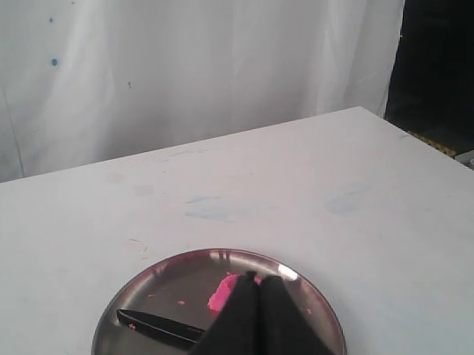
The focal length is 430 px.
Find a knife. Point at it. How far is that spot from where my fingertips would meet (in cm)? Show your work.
Where the fingertips would meet: at (260, 306), depth ≈ 12.0 cm
Knife: at (164, 329), depth ≈ 46.8 cm
Ahead = object depth - fingertip depth = 46.8 - 12.0 = 34.8 cm
Right of the fingertips ≈ -9.9 cm
Down from the fingertips ≈ 11.7 cm
Total distance = √(ahead² + right² + down²) = √(34.8² + (-9.9)² + 11.7²) = 38.0 cm
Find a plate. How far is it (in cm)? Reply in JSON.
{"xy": [176, 287], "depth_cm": 52.6}
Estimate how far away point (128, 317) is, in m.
0.478
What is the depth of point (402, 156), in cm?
88.4
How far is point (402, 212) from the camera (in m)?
0.717
